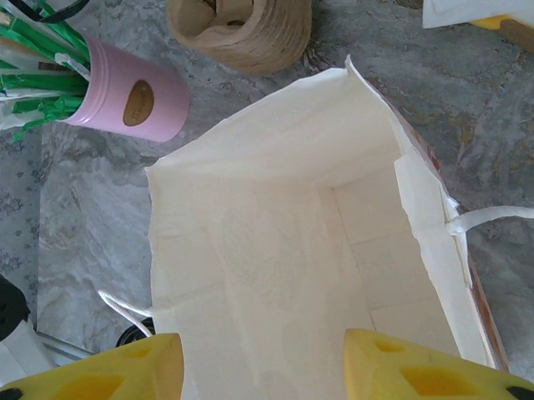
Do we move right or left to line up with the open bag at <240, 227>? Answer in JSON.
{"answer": "left"}

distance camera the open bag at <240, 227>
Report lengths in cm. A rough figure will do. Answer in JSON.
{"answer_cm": 25}

